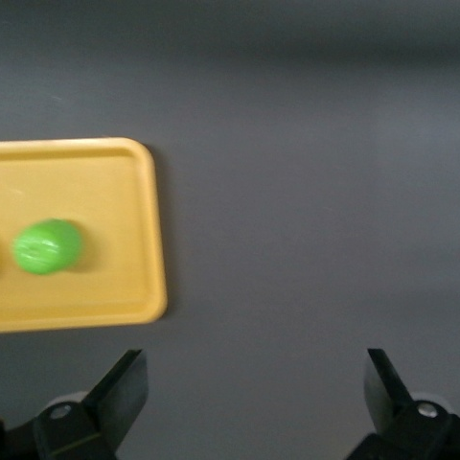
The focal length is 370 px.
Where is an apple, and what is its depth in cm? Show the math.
Position in the image: (48, 247)
Opposite edges: (41, 222), (55, 272)
Apparent size = √((55 − 41)² + (272 − 222)²) = 52 px
True size ≈ 7.1 cm
Depth = focal length × true size / apparent size = 370 × 7.1 / 52 = 50.5 cm
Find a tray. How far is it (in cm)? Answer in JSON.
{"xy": [147, 206], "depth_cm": 51.9}
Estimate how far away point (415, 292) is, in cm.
60.0
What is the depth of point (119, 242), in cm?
54.5
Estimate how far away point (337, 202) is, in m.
0.56
